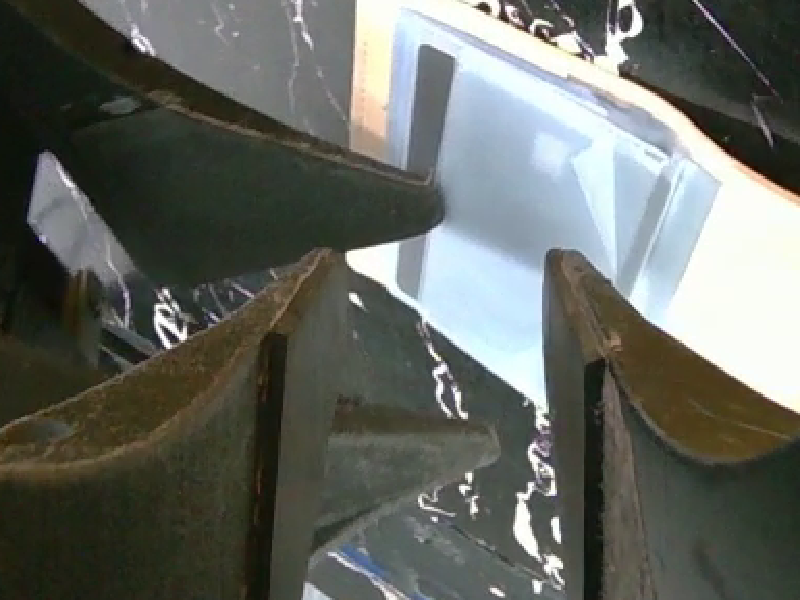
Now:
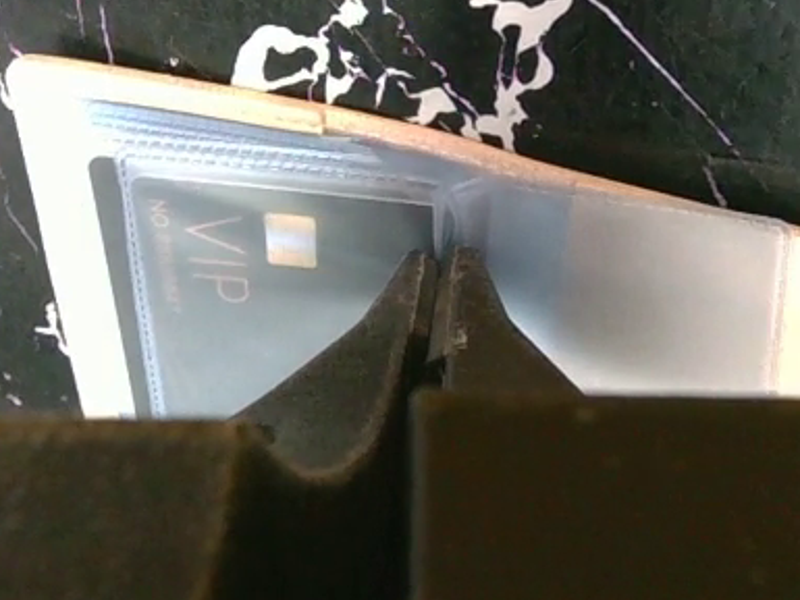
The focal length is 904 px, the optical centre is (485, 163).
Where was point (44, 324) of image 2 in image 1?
hidden
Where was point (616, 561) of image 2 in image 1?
on the gripper
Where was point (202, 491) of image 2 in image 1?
on the gripper
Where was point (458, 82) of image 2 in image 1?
[581, 30]
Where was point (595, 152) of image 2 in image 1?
[674, 87]
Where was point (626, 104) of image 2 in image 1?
[693, 50]
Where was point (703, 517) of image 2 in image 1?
on the gripper
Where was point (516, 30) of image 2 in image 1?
out of view
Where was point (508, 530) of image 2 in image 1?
on the gripper
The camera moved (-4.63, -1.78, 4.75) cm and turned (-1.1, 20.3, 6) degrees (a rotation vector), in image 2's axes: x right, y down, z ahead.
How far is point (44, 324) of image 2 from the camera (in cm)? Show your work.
Same point in image 1: hidden, so can't triangulate
Estimated depth ≈ 20.3 cm
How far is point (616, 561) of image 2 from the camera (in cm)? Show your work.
Same point in image 1: it moves with the camera, so can't triangulate
Estimated depth ≈ 3.0 cm
